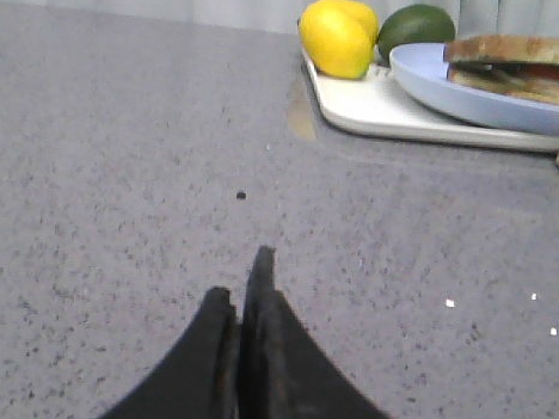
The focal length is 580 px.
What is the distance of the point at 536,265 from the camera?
0.307m

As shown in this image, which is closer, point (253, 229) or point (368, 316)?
point (368, 316)

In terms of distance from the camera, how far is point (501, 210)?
0.359 meters

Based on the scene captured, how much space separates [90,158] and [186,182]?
0.064 metres

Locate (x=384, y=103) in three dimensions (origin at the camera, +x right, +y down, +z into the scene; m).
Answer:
(0.091, -0.093, 0.517)

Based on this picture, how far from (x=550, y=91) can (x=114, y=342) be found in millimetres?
417

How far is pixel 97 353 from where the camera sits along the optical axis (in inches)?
8.24

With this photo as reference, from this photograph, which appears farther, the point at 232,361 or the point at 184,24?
the point at 184,24

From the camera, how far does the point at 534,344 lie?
24.9 cm

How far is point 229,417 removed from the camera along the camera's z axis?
0.084 metres

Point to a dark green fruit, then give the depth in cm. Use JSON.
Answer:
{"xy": [413, 29], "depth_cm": 60.5}

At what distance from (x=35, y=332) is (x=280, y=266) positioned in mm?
110

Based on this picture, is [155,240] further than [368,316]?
Yes

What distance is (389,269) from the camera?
0.285 meters

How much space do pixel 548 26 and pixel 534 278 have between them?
602 mm

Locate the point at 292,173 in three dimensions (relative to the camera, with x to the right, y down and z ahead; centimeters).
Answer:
(0.8, -2.3, 36.8)

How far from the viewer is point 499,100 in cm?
43.6

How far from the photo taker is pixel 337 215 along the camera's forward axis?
1.071ft
